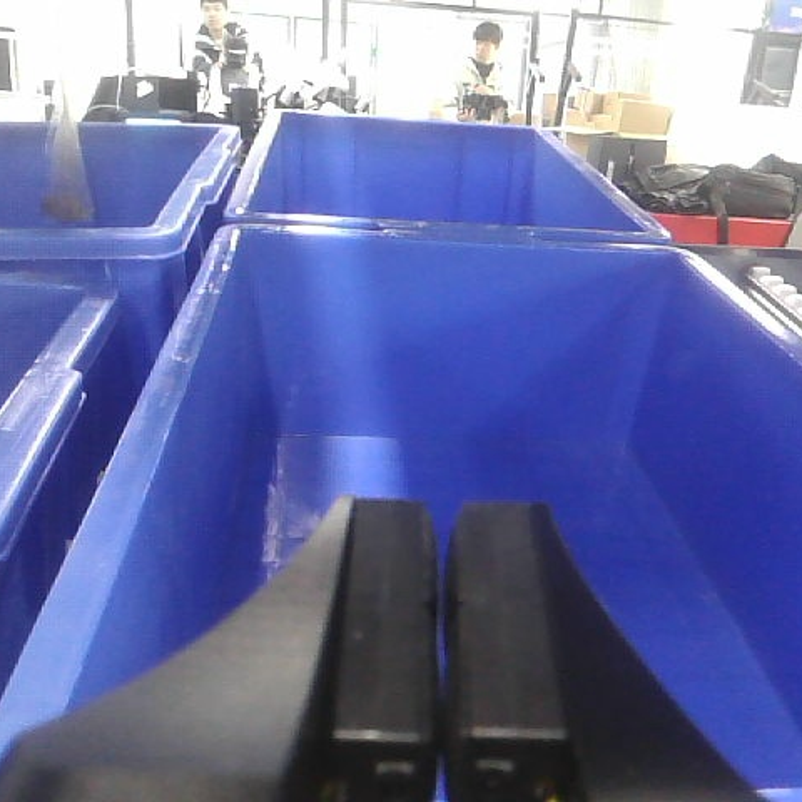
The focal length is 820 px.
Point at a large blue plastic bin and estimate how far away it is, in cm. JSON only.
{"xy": [508, 182], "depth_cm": 104.6}
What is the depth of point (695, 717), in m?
0.433
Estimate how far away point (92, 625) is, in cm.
24.2
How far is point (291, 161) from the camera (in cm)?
101.2
